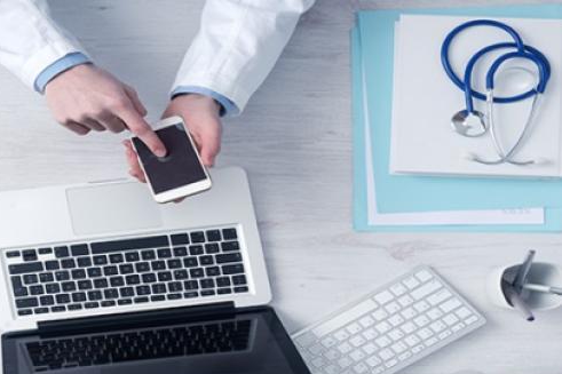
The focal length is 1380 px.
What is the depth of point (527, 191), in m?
1.70
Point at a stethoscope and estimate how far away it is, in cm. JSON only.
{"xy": [484, 121], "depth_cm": 169.5}
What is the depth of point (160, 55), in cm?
173.1
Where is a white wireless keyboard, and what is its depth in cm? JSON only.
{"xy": [373, 342], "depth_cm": 164.2}
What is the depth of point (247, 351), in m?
1.59
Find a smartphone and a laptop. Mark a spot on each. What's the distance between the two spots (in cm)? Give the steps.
Smartphone: pixel (174, 164), depth ≈ 157.8 cm
Laptop: pixel (131, 294), depth ≈ 163.0 cm
Gap across the image ≈ 15.9 cm
Depth gap = 163.0 - 157.8 = 5.2 cm
Distance = √(gap across the image² + depth gap²) = √(15.9² + 5.2²) = 16.7 cm
